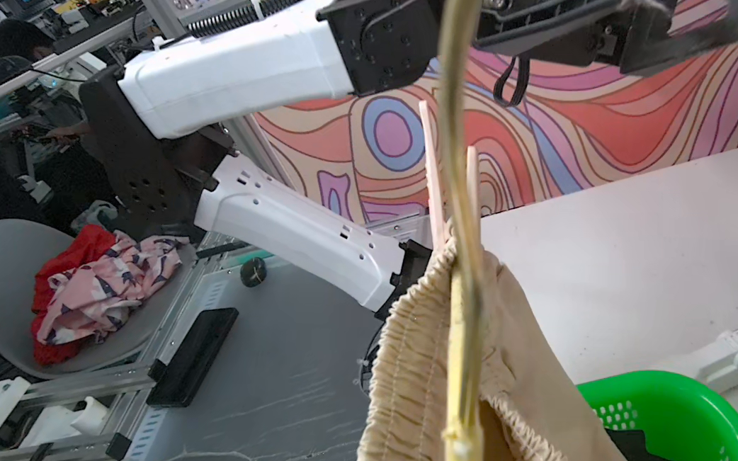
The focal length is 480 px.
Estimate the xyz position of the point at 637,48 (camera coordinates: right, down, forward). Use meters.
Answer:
(0.147, -0.093, 0.245)

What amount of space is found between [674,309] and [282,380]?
1.704 feet

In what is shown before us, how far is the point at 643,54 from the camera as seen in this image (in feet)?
0.80

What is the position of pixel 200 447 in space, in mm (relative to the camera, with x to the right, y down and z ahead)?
(-216, 270, 663)

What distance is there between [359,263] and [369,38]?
0.21 m

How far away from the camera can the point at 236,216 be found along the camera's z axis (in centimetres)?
48.2

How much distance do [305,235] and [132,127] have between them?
0.16 meters

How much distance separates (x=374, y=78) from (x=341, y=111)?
42.1cm

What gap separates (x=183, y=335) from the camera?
869 millimetres

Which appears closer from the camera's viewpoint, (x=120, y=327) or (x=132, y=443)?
(x=132, y=443)

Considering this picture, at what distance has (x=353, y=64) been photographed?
35.3cm

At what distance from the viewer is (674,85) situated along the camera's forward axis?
64.6cm

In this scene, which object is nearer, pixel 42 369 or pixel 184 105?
pixel 184 105

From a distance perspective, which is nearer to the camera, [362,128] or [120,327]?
[362,128]

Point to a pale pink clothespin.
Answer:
(434, 180)

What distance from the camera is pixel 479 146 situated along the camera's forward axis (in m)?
0.76

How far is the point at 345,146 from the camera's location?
79.9 cm

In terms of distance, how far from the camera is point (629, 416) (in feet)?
1.19
